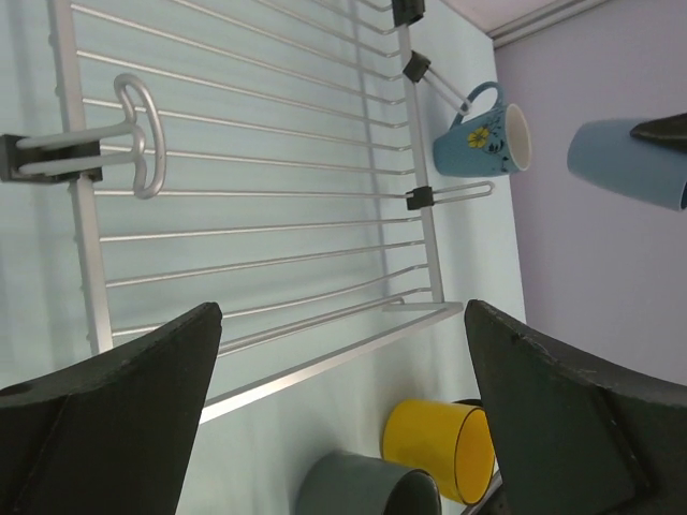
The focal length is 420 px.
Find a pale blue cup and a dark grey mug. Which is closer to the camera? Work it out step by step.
Pale blue cup: at (642, 171), depth ≈ 36.5 cm
Dark grey mug: at (347, 483), depth ≈ 32.0 cm
Depths: 32.0 < 36.5
Answer: dark grey mug
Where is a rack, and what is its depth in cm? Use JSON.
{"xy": [294, 126], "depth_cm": 37.3}
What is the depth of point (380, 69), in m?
0.478
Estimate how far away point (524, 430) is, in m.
0.097
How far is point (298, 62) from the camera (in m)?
0.383
